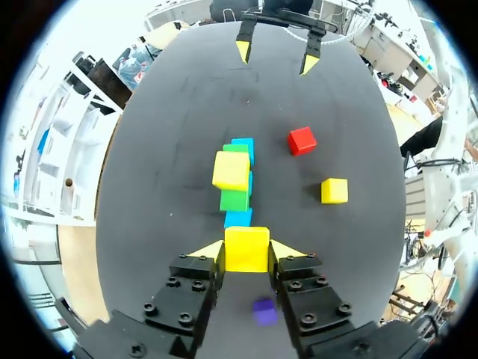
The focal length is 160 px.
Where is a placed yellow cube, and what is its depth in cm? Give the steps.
Location: (231, 164)
Edge pixels: (213, 169), (248, 172)
Size in the image = sqrt((248 - 213)**2 + (172 - 169)**2) = 35 px
Actual size ~ 3.2 cm
Distance = focal length * actual size / size in the image = 160 * 3.2 / 35 = 14.6 cm
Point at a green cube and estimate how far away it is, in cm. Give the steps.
Location: (233, 200)
Edge pixels: (220, 200), (249, 201)
Size in the image = sqrt((249 - 220)**2 + (201 - 200)**2) = 29 px
Actual size ~ 3.0 cm
Distance = focal length * actual size / size in the image = 160 * 3.0 / 29 = 16.6 cm
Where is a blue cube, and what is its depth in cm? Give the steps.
Location: (234, 218)
Edge pixels: (225, 219), (251, 217)
Size in the image = sqrt((251 - 225)**2 + (219 - 217)**2) = 26 px
Actual size ~ 3.3 cm
Distance = focal length * actual size / size in the image = 160 * 3.3 / 26 = 20.3 cm
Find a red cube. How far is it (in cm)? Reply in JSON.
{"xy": [301, 140], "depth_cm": 20.8}
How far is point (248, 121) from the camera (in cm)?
25.2
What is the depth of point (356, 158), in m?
0.226
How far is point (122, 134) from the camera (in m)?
0.273
